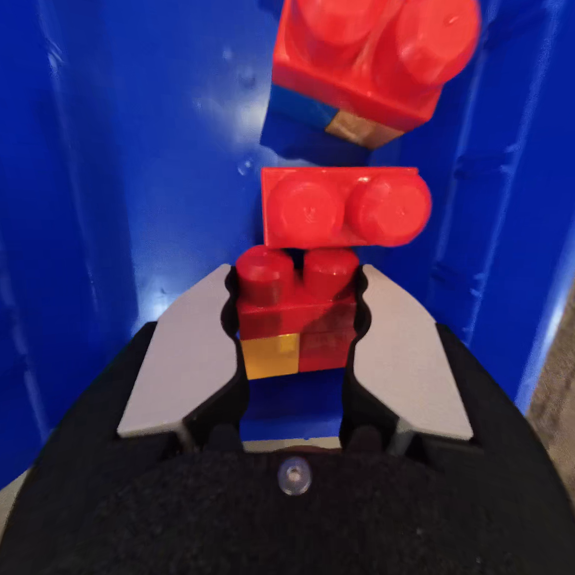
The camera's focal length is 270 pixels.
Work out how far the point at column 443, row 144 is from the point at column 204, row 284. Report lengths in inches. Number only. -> 5
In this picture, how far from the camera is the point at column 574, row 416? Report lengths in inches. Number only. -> 47
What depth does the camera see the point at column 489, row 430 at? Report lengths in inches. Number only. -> 2
